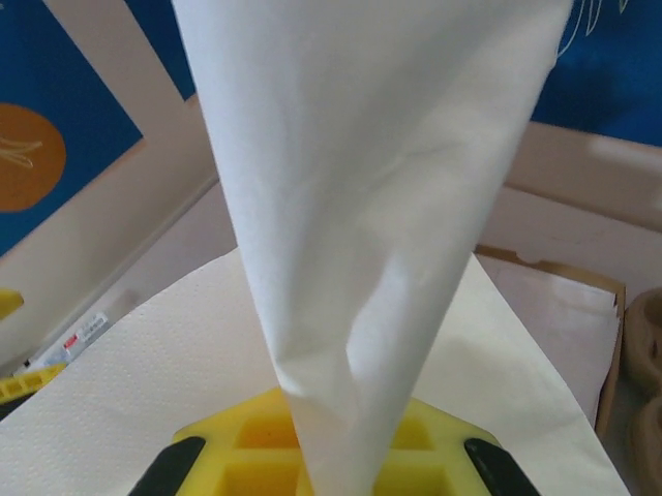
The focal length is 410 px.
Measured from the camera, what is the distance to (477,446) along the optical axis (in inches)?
2.40

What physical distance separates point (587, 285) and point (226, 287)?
50.7cm

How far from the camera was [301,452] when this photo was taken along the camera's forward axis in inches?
2.38

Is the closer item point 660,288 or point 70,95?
point 660,288

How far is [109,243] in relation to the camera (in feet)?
2.546

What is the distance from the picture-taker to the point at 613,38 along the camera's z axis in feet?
1.379

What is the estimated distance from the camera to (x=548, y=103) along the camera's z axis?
0.514m

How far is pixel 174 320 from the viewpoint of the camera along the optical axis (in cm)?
11.2

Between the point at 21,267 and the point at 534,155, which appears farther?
the point at 21,267

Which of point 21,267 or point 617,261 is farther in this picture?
point 21,267

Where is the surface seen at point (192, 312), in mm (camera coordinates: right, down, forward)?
(-38, 18, 113)

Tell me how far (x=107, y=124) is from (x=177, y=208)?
224mm

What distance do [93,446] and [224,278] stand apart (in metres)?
0.055

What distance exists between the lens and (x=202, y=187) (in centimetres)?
89.5

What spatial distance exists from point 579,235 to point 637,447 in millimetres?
296

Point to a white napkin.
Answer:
(362,207)

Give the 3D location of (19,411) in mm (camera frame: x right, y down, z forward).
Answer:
(-79, 42, 103)

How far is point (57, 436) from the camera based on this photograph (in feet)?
0.339
